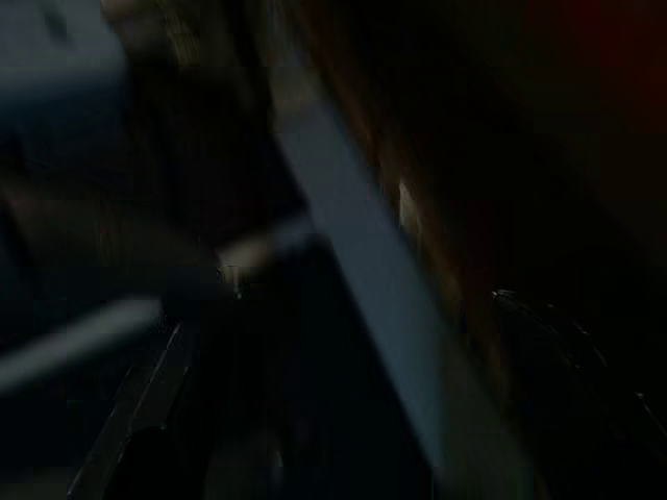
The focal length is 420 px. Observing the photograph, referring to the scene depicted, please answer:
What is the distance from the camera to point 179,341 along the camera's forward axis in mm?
69

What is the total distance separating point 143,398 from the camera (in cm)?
6.5

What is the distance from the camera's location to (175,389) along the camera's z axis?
0.069 metres

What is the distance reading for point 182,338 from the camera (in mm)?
69

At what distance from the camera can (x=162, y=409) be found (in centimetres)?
6.6

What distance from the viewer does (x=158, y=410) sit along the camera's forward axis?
0.066 m

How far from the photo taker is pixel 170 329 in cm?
8.5

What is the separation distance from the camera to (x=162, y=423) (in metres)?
0.066

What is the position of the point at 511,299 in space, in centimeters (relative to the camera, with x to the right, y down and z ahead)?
(3.6, 1.1, 8.5)

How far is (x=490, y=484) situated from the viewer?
0.110 m
